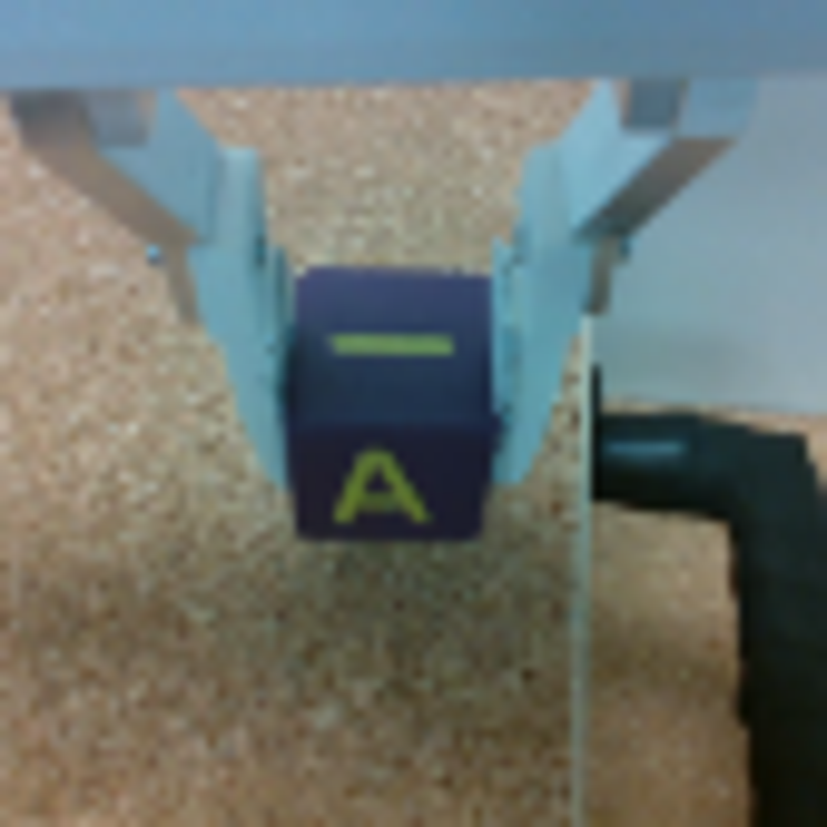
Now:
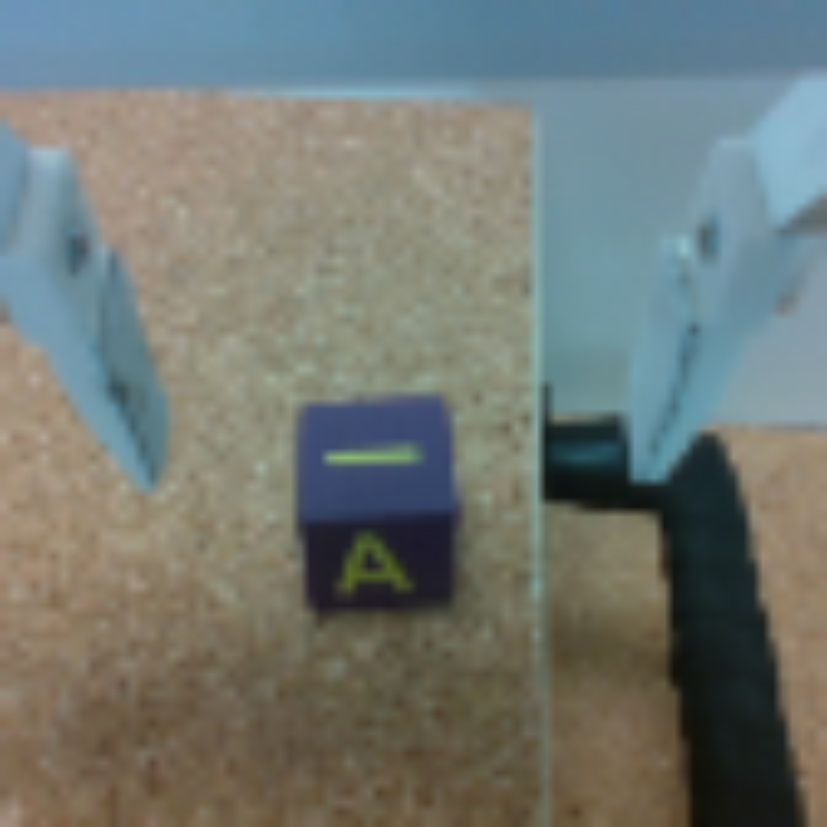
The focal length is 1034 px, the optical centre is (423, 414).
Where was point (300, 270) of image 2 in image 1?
[318, 233]
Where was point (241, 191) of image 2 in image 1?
[257, 144]
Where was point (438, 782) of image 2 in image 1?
out of view
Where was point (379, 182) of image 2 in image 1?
[413, 134]
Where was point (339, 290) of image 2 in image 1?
[361, 256]
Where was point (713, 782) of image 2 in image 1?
out of view
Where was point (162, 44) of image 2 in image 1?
out of view
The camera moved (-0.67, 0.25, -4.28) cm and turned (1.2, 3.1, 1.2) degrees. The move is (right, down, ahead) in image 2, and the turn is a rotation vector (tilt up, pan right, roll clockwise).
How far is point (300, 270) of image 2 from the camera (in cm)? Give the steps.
Same point in image 1: (318, 233)
Lens distortion: small
With the camera's turn undone = (318, 233) rotated by (-1.2, -3.1, -1.2) degrees = (258, 257)
Disparity in x = 258 − 300 = -42 px
Pixels from centre = 258 − 423 = -165 px
Depth = (focal length × move right − pixels from centre × move ahead) / disparity = (1034 × (-0.67) − (-165) × (-4.28)) / (-42) = (-692.78 − 706.2) / (-42) = -1398.98 / (-42) = 33.3 cm
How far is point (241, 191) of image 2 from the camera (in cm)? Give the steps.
Same point in image 1: (257, 144)
Lens distortion: small
With the camera's turn undone = (257, 144) rotated by (-1.2, -3.1, -1.2) degrees = (195, 168)
Disparity in x = 195 − 241 = -46 px
Pixels from centre = 195 − 423 = -228 px
Depth = (focal length × move right − pixels from centre × move ahead) / disparity = (1034 × (-0.67) − (-228) × (-4.28)) / (-46) = (-692.78 − 975.84) / (-46) = -1668.62 / (-46) = 36.3 cm
